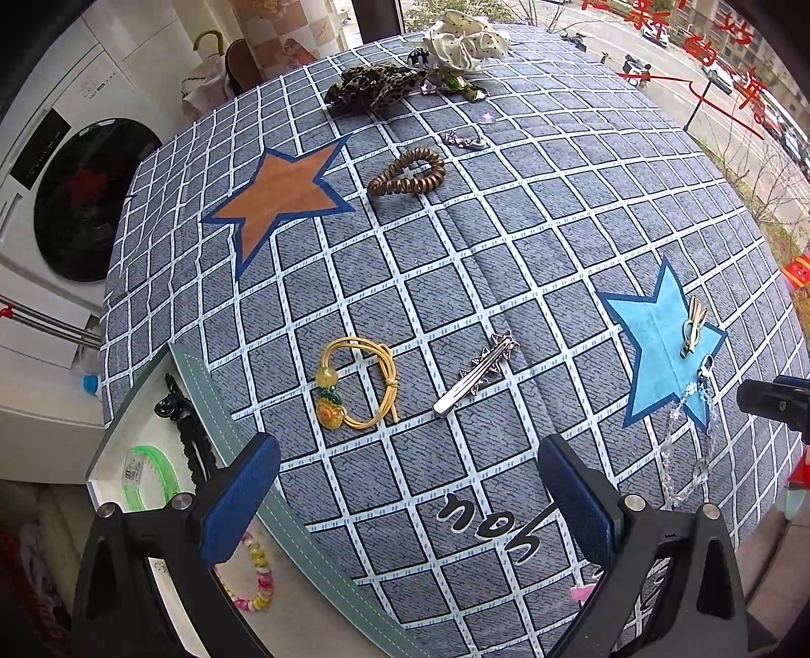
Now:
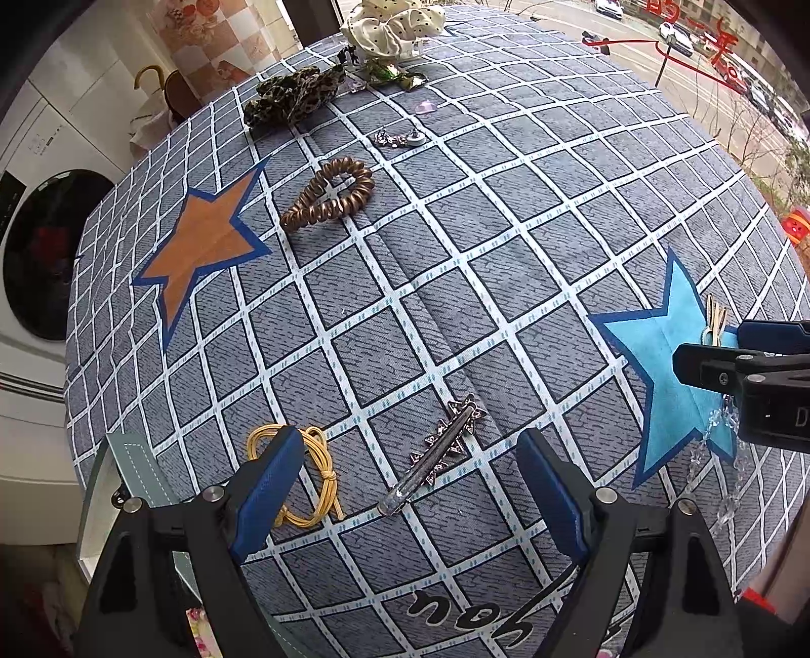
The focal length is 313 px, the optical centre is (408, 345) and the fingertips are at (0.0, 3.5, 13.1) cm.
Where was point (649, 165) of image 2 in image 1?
[658, 191]
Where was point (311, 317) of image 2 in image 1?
[388, 262]
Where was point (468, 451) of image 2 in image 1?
[502, 374]
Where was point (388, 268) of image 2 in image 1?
[452, 236]
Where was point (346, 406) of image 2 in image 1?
[412, 330]
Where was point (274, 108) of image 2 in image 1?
[357, 94]
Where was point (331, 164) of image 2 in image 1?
[412, 151]
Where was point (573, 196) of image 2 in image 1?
[594, 207]
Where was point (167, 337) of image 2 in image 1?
[241, 267]
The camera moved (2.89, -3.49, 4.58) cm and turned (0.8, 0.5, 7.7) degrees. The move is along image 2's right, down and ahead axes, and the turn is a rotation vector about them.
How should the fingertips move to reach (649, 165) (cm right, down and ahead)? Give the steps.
Same point in image 1: (658, 191)
Lens distortion: too large to triangulate
Depth by eye ~ 15.2 cm
Right of the camera ~ 18.1 cm
Down from the camera ~ -13.5 cm
From the fingertips = (right, down, depth) - fingertips = (18.1, -13.5, 15.2) - (0.0, 3.5, 13.1) = (18.1, -17.0, 2.1) cm
Would closing now pinch that exact spot? no
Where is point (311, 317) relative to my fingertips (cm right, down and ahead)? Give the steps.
Same point in image 1: (388, 262)
Lens distortion: small
With the camera's turn undone = (388, 262) rotated by (-0.8, -0.5, -7.7) degrees = (375, 270)
Shift in x = 375 - 311 = 64 px
Pixels from centre = 375 - 408 = -33 px
Depth = (focal length * move right - pixels from centre * move ahead) / shift = (313 * 2.89 - (-33) * 4.58) / 64 = (904.57 - (-151.14)) / 64 = 1055.71 / 64 = 16.5 cm
Right of the camera ~ -5.3 cm
Down from the camera ~ -1.6 cm
From the fingertips = (right, down, depth) - fingertips = (-5.3, -1.6, 16.5) - (0.0, 3.5, 13.1) = (-5.3, -5.1, 3.4) cm
Would closing now pinch that exact spot? no
